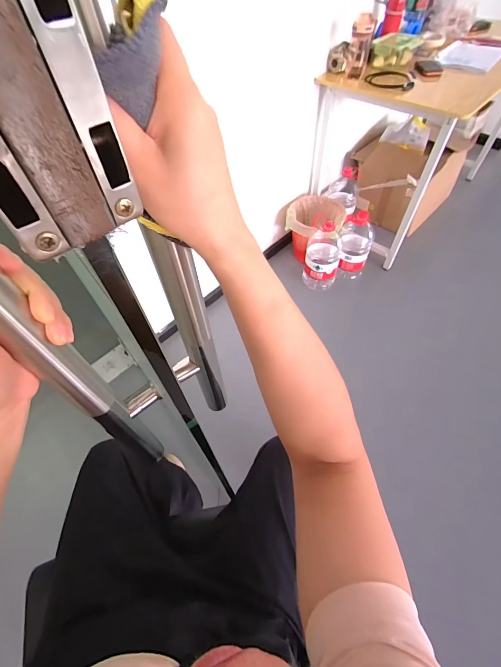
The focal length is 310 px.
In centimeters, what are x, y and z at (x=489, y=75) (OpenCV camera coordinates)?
(97.0, -104.9, 127.6)

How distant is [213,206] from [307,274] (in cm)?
137.8

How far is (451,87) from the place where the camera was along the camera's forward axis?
1.328m

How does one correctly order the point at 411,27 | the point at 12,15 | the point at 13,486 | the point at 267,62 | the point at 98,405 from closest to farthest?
the point at 12,15 → the point at 98,405 → the point at 13,486 → the point at 267,62 → the point at 411,27

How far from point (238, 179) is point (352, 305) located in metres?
0.781

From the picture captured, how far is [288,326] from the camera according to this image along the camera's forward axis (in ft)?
0.782

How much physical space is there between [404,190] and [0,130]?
6.232 feet

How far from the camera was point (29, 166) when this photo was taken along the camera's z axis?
94 mm

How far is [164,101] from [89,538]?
2.197ft

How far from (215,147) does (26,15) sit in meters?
0.119

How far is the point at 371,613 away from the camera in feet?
0.646

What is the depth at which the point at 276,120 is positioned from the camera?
139.1cm

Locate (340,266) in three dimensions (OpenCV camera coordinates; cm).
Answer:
(44.5, -33.0, 155.4)

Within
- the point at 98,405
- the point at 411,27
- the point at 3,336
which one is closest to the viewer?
the point at 3,336

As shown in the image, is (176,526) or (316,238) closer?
(176,526)

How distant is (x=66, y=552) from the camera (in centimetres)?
54.1

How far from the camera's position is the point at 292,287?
5.795 ft

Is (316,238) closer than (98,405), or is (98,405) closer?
(98,405)

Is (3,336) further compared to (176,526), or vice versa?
(176,526)

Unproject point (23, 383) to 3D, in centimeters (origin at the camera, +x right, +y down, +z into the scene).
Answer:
(-17.2, 3.8, 23.8)

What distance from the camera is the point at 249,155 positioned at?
142.1 cm

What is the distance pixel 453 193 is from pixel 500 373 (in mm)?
2045

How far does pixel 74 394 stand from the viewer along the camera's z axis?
0.979 ft
